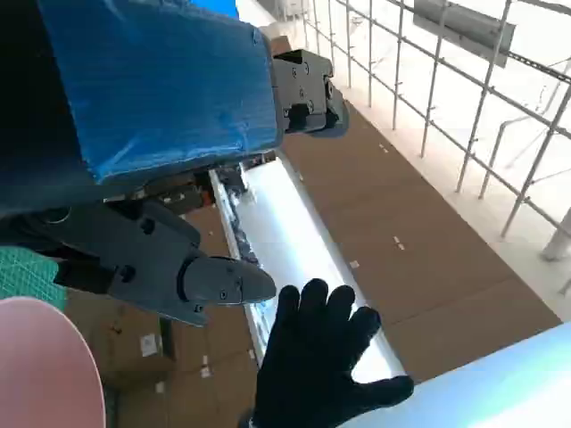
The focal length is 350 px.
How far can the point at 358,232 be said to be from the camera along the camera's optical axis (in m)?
2.440

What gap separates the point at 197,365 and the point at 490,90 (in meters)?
2.748

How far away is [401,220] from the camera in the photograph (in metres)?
2.428

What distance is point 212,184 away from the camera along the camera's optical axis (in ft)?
10.074

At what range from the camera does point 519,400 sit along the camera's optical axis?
94.0 centimetres

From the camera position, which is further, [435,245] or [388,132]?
[388,132]

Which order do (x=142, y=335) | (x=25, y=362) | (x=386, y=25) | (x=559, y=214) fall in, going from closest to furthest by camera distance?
(x=25, y=362)
(x=142, y=335)
(x=559, y=214)
(x=386, y=25)

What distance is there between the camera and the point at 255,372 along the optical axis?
194.5cm

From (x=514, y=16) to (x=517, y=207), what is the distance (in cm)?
129.3

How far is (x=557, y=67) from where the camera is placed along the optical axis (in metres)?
2.190

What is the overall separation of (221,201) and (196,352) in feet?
4.177

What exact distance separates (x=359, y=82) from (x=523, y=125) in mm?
1898

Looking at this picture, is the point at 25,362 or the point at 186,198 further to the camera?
the point at 186,198

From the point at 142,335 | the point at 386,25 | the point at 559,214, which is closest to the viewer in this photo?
the point at 142,335

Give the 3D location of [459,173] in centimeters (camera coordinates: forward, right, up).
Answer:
(298.8, 149.9, 36.9)

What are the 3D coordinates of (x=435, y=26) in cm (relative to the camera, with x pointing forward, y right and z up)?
(277.0, 121.1, 152.0)

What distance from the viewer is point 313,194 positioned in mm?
2783

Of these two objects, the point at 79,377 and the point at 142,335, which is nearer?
the point at 79,377

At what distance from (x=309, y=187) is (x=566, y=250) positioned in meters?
1.784

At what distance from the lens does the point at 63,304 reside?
21.40 inches

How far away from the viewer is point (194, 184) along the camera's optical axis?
10.039 feet

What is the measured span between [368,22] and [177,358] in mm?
3524

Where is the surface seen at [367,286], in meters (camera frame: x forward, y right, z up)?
(2.142, 0.507, -0.431)
